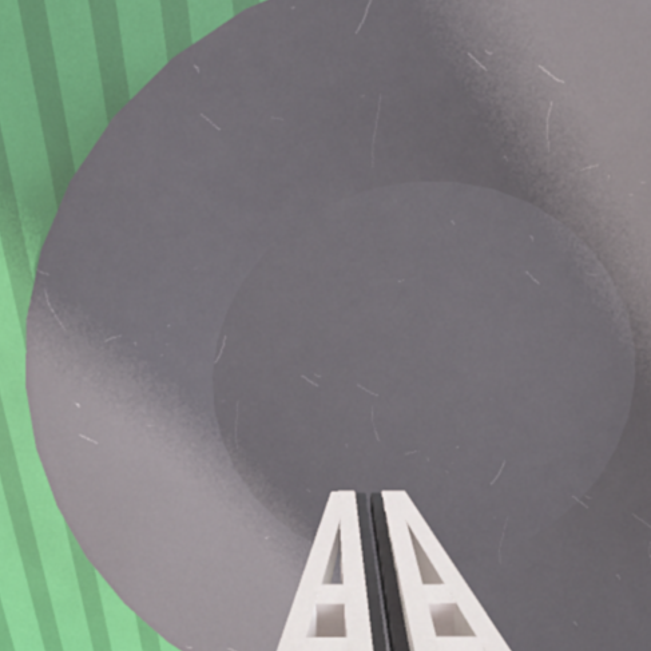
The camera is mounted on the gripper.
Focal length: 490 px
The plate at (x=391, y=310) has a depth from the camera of 15.4cm.
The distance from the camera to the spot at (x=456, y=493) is 17.4cm.
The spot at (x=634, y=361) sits 15.8cm from the camera.
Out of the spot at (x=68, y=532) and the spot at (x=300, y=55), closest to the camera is the spot at (x=300, y=55).
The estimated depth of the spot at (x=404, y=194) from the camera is 14.3cm.
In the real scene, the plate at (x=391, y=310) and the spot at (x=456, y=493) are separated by 7.0cm, point to point.
